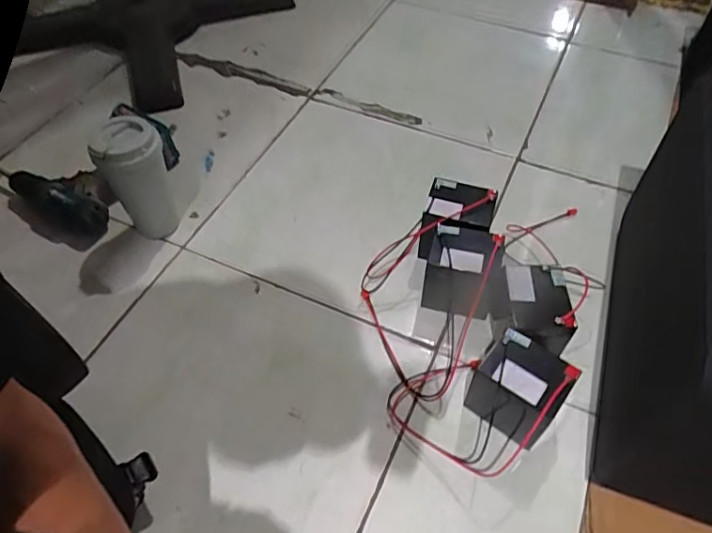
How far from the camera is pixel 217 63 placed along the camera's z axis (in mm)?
1011

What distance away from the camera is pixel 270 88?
3.164 feet

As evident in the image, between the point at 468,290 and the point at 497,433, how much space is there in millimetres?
172

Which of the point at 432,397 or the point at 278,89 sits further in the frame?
the point at 278,89

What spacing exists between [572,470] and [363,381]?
9.96 inches

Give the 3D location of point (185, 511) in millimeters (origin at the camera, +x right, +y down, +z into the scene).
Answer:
(-183, 264, 564)

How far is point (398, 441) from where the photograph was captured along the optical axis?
1.989 ft

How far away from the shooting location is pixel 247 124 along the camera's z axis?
939 mm

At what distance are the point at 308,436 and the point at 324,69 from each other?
86.7cm

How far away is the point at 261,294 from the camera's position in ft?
2.387

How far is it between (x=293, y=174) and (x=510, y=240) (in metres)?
0.415

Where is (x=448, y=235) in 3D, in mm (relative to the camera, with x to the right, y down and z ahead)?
(119, -40, 675)

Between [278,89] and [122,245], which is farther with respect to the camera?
[278,89]

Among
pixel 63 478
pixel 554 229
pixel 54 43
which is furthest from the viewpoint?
pixel 54 43

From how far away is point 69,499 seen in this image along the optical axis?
0.339m

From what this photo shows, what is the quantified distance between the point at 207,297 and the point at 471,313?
1.168 feet

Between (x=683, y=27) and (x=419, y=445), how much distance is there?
3.336ft

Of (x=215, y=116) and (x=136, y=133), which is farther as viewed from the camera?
(x=215, y=116)

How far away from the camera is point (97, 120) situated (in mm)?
966

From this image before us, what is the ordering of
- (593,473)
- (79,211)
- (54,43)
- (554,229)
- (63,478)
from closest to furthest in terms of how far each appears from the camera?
(63,478) < (593,473) < (79,211) < (554,229) < (54,43)

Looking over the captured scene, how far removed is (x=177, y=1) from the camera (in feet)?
3.572

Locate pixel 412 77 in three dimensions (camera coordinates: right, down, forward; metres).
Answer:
(0.113, -0.375, 1.040)

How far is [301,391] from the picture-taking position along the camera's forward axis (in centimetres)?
64.6
